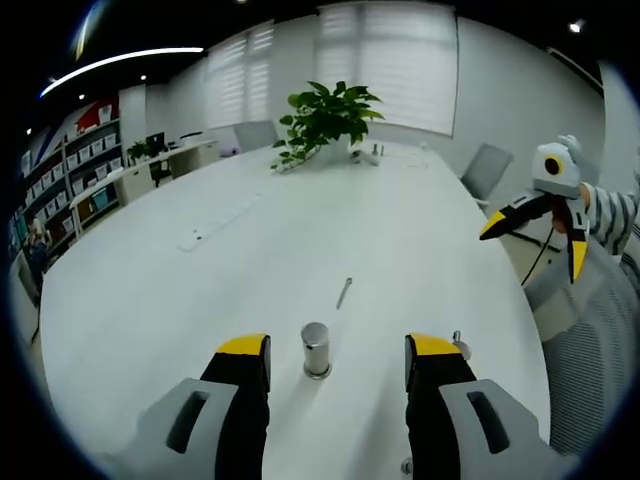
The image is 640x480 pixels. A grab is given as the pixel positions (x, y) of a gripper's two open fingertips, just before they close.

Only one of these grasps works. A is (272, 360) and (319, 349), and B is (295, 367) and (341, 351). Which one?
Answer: B

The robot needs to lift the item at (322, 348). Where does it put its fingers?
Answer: [[290, 353], [341, 350]]

